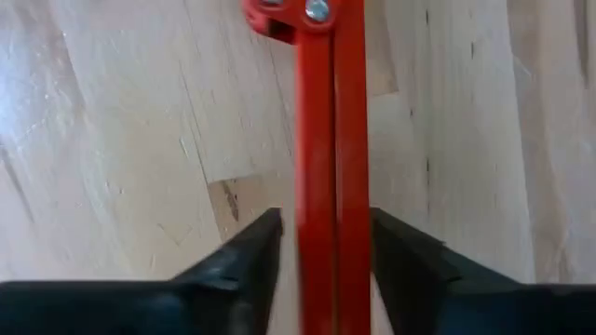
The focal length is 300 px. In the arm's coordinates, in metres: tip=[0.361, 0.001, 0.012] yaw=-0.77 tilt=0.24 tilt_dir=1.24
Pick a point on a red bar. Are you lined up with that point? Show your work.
Red bar: pixel (331, 167)
Where the gripper would land: (327, 223)
Error right in the picture ≈ 0.002 m
Error up in the picture ≈ 0.023 m
Picture right, in the arm's axes = (cos(yaw), sin(yaw)) = (cos(-0.77), sin(-0.77)) = (0.718, -0.696)
Picture up, in the arm's axes = (-sin(yaw), cos(yaw)) = (0.696, 0.718)
Move = error right * picture right + error up * picture up = 0.002 * (0.718, -0.696) + 0.023 * (0.696, 0.718) = (0.017, 0.015) m
New position = tip + move = (0.361, 0.001) + (0.017, 0.015) = (0.378, 0.016) m
Length of the move = sqrt(0.017^2 + 0.015^2) = 0.023 m
Lined up (within 0.02 m)? 0.023 >= 0.02, so no
